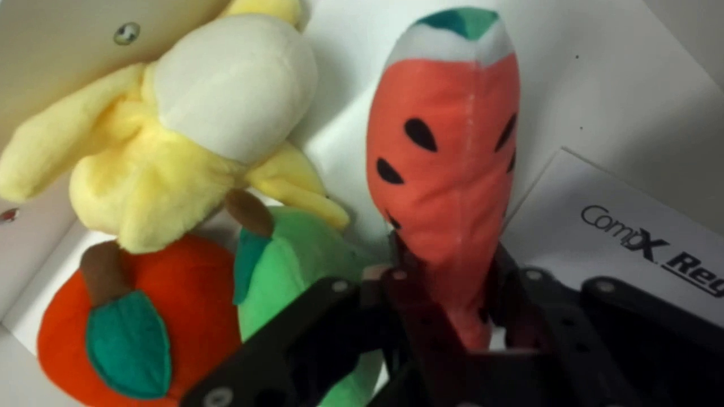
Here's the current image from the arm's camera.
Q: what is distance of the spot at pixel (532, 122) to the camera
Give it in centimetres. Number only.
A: 16.5
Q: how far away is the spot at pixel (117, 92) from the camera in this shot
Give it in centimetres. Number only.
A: 14.3
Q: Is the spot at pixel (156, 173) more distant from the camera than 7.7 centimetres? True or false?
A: True.
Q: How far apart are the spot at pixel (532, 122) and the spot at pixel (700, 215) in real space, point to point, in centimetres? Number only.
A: 7.1
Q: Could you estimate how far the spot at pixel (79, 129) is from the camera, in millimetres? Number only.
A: 134
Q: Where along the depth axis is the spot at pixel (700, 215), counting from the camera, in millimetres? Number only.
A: 158
